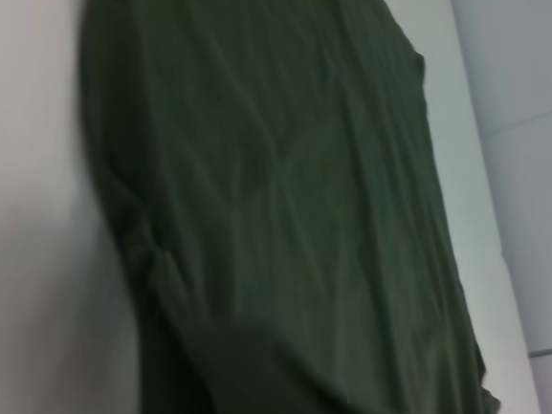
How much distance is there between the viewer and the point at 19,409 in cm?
16.9

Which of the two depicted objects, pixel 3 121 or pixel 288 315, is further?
pixel 288 315

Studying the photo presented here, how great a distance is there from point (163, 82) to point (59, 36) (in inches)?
2.12

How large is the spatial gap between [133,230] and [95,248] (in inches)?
0.70

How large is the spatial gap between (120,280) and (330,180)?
21.2 cm

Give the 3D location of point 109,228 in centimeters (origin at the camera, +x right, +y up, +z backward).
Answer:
(-6.2, -0.8, -21.8)

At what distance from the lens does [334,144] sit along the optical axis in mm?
421

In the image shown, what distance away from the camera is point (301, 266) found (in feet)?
1.08

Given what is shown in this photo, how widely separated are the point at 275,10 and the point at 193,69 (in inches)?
4.93

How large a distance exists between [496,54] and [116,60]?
91.0 centimetres

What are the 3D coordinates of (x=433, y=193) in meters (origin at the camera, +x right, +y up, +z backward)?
(0.166, 0.014, -0.615)

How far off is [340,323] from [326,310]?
0.02 metres

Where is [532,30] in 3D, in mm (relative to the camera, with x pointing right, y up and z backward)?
(428, 296, -982)

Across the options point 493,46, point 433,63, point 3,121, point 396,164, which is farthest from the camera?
point 493,46

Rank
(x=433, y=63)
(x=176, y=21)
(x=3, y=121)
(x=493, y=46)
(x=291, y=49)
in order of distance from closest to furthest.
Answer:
1. (x=3, y=121)
2. (x=176, y=21)
3. (x=291, y=49)
4. (x=433, y=63)
5. (x=493, y=46)

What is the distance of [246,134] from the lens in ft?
1.05

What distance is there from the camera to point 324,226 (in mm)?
372

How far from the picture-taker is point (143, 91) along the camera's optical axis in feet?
0.79

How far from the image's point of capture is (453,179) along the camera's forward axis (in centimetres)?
72.0

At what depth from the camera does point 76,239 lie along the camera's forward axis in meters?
0.20

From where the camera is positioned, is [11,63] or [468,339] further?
[468,339]

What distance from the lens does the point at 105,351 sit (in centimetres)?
20.1

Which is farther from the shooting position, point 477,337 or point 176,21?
point 477,337
